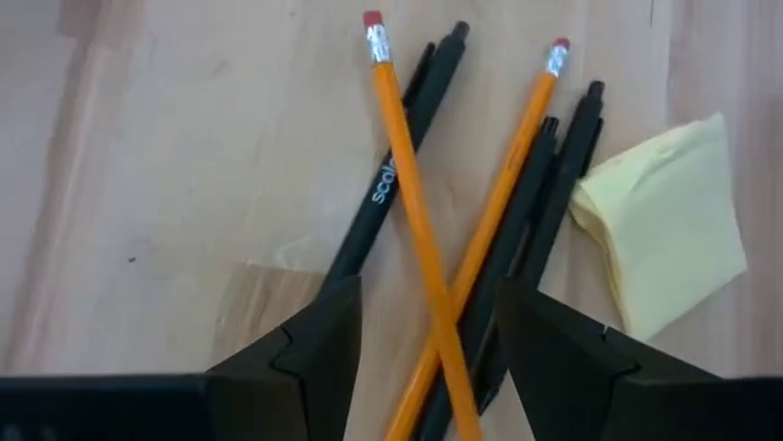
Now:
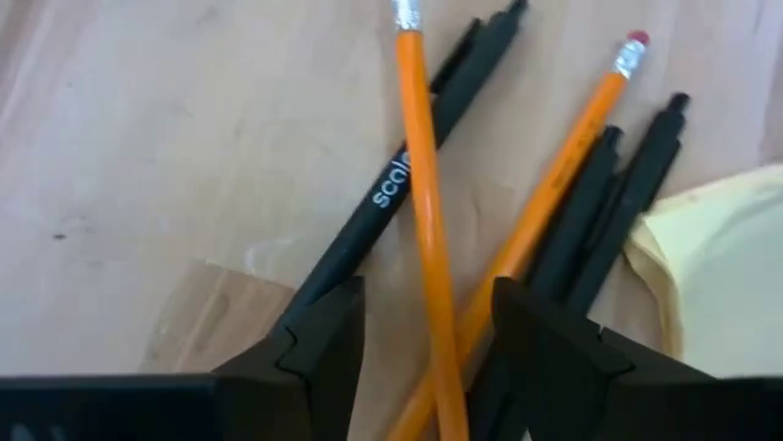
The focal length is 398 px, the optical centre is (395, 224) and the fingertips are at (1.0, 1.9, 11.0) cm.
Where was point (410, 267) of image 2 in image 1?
[405, 249]
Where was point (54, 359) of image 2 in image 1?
[143, 353]
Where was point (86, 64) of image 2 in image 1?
[130, 117]
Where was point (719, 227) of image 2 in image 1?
[637, 181]
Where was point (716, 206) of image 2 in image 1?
[633, 165]
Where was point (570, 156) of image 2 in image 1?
[518, 145]
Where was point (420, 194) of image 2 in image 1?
[407, 189]
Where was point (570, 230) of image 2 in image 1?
[525, 201]
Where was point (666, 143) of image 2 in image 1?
[590, 123]
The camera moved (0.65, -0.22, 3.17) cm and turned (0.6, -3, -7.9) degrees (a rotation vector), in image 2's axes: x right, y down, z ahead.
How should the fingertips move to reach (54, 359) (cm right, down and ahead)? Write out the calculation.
Match in image 1: (143, 353)
Lens distortion: small
With the camera's turn undone = (143, 353) rotated by (-0.6, 3, 7.9) degrees = (156, 320)
Shift in x = 156 - 54 = 102 px
Pixels from centre = 156 - 395 = -239 px
Depth = (focal length × move right - pixels from centre × move ahead) / shift = (398 × 0.65 - (-239) × 3.17) / 102 = (258.7 - (-757.63)) / 102 = 1016.33 / 102 = 10.0 cm
Right of the camera = (x - centre x) × depth / focal length = (54 - 395) × 10.0 / 398 = -8.6 cm
Down from the camera = (y - centre y) × depth / focal length = (359 - 224) × 10.0 / 398 = 3.4 cm
From the fingertips = (right, down, depth) - fingertips = (-8.6, 3.4, 10.0) - (1.0, 1.9, 11.0) = (-9.6, 1.5, -1.0) cm
If I closed now, would that point be between the fingertips? no
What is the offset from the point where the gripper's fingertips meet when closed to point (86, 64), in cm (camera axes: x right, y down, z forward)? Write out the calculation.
Match in image 1: (130, 117)
Lens distortion: small
With the camera's turn undone = (130, 117) rotated by (-0.6, 3, 7.9) degrees = (176, 92)
Shift in x = 176 - 86 = 90 px
Pixels from centre = 176 - 395 = -219 px
Depth = (focal length × move right - pixels from centre × move ahead) / shift = (398 × 0.65 - (-219) × 3.17) / 90 = (258.7 - (-694.23)) / 90 = 952.93 / 90 = 10.6 cm
Right of the camera ≈ -8.4 cm
Down from the camera ≈ -4.3 cm
From the fingertips = (right, down, depth) - fingertips = (-8.4, -4.3, 10.6) - (1.0, 1.9, 11.0) = (-9.4, -6.2, -0.4) cm
If I closed now, would that point be between the fingertips? no
